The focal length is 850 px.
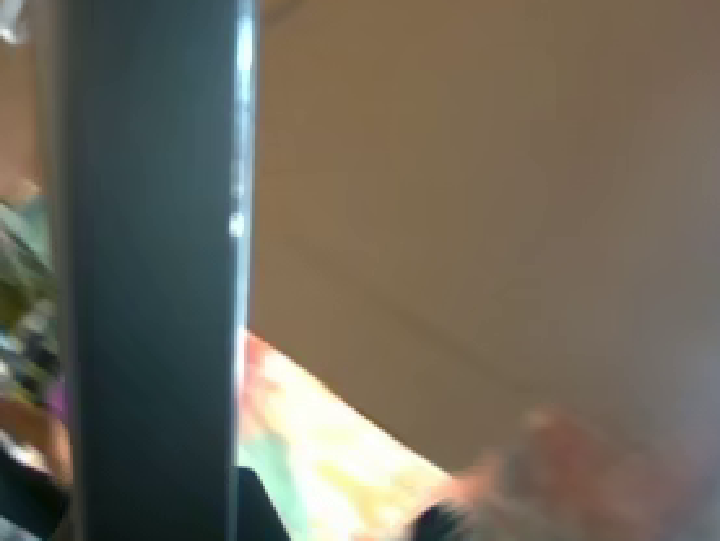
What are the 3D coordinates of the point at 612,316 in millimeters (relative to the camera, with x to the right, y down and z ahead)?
(259, 46, 970)

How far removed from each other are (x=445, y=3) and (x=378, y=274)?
0.990 ft

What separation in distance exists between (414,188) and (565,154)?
152mm

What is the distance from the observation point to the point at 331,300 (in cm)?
99.2

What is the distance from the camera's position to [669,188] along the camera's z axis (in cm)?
90.9

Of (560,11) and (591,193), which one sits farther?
(591,193)

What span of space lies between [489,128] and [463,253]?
141mm

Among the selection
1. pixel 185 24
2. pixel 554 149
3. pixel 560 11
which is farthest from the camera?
pixel 554 149

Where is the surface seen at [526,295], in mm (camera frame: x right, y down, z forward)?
(172, 25, 968)

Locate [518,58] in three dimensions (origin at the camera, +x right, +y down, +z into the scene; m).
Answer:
(0.151, -0.209, 0.863)

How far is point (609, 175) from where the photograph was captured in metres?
0.91

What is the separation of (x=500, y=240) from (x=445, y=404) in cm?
21.5

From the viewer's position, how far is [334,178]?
3.052 feet

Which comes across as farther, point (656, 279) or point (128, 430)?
point (656, 279)

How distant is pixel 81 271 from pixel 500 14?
2.787ft

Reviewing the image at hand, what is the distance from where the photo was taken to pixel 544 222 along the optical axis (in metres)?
0.93

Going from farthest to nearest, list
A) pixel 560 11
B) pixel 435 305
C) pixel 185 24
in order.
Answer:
pixel 435 305 > pixel 560 11 > pixel 185 24

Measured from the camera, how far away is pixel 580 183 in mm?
912

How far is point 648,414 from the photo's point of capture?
3.344ft

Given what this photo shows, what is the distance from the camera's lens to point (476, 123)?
892mm

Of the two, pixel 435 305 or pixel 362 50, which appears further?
pixel 435 305

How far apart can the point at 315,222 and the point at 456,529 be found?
672 mm

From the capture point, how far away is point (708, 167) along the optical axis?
2.948 feet
